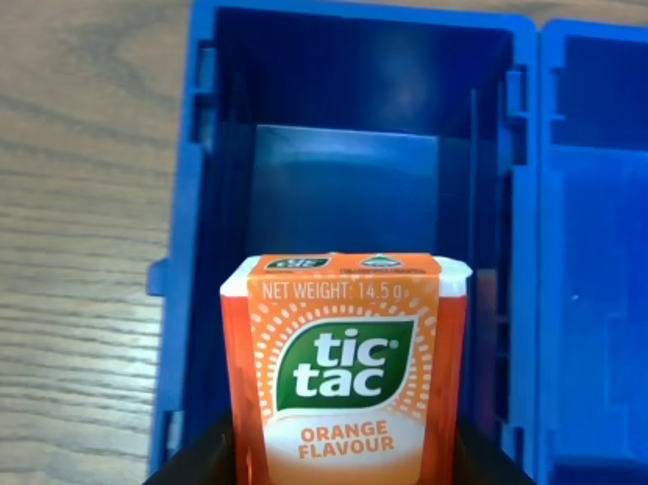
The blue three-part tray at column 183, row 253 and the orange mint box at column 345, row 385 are 0.081 m apart.
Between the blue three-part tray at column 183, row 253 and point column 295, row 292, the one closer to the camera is point column 295, row 292.
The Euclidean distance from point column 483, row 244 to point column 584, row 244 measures 0.086 m.
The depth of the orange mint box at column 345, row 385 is 0.071 m.
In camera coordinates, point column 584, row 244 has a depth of 0.224 m.
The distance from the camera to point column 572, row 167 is 0.230 m.
